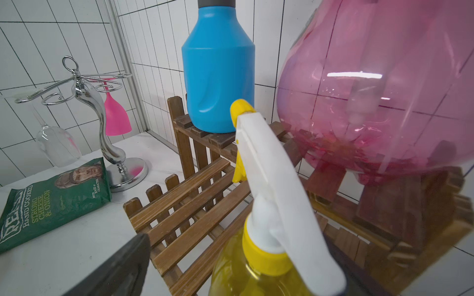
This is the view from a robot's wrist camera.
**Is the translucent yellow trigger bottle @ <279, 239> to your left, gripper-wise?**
No

